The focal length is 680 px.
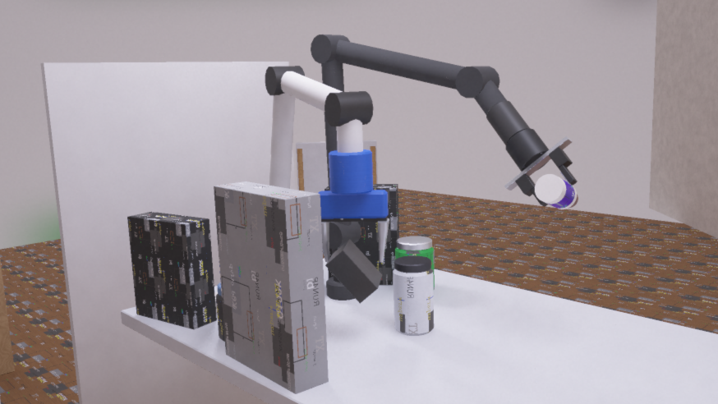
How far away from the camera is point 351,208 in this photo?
3.701 ft

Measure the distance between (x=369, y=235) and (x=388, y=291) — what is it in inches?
5.07

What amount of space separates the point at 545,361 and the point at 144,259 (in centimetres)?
75.1

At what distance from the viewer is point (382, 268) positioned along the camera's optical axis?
1471 millimetres

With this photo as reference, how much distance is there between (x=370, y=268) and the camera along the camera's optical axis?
3.825ft

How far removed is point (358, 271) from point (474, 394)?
10.97 inches

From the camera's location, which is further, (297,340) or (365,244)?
(365,244)

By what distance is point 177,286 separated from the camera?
4.110 ft

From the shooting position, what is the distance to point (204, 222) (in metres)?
1.25

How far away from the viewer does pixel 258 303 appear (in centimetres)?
101.6

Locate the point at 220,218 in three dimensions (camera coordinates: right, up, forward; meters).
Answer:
(-0.218, -0.025, 1.071)

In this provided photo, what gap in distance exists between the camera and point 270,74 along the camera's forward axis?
129.1 cm

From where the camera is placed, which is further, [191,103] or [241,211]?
[191,103]

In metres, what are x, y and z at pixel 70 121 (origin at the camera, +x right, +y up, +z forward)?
(-0.645, 0.181, 1.515)

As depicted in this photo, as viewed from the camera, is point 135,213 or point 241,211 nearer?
point 241,211

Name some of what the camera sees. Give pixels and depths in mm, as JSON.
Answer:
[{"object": "bottle", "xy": [555, 191], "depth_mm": 1036}, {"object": "box", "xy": [273, 282], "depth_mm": 974}]

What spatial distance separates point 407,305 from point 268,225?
0.33 m

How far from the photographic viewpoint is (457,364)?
41.53 inches
